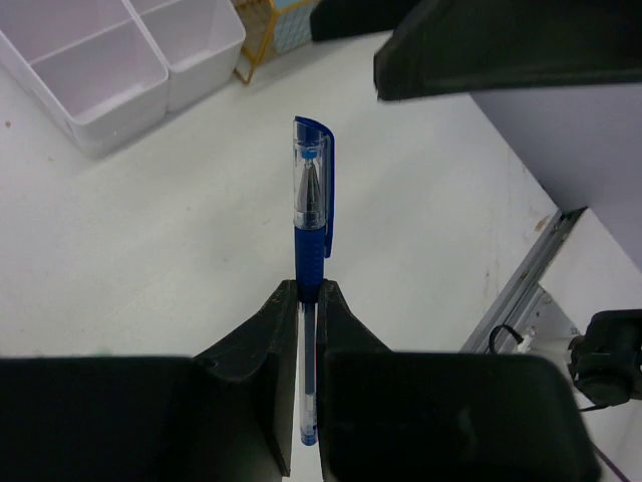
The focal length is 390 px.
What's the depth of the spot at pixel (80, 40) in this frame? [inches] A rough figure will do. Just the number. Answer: 12
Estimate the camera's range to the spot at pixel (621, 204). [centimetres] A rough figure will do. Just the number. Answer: 59
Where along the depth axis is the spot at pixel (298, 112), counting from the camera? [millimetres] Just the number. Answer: 478
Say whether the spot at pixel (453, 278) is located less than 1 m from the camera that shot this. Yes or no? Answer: yes
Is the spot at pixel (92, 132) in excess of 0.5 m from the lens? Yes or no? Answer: no
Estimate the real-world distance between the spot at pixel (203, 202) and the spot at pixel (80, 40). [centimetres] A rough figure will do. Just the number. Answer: 17
